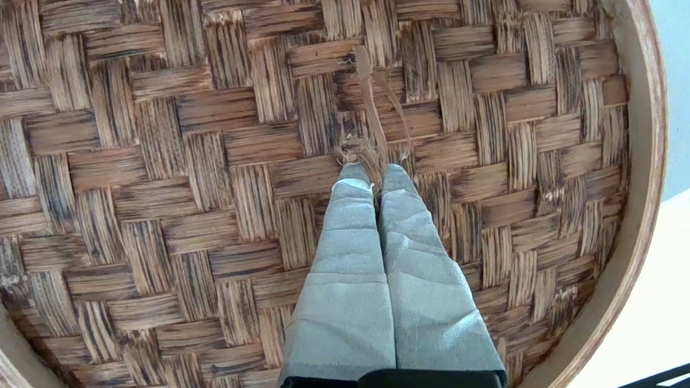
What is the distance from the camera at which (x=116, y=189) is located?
160 millimetres

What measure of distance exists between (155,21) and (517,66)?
15.1cm

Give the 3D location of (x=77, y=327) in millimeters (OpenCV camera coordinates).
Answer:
(-112, 56, 165)

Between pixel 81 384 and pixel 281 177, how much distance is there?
4.72 inches

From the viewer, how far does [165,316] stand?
6.69 inches

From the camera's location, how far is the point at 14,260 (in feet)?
0.52

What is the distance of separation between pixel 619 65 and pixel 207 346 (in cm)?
21.8

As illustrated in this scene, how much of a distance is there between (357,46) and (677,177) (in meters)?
0.31

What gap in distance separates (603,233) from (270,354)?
164 millimetres

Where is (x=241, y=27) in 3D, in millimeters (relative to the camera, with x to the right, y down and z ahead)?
(-41, -65, 155)

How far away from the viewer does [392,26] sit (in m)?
0.17

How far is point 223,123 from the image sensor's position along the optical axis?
16.2cm

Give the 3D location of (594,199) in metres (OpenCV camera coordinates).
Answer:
(0.118, 0.003, 0.190)

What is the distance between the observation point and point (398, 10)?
0.544 ft

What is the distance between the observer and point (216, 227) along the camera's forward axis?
0.554 feet

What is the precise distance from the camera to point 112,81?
0.15m

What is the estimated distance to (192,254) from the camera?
16.9cm

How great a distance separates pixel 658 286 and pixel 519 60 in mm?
270
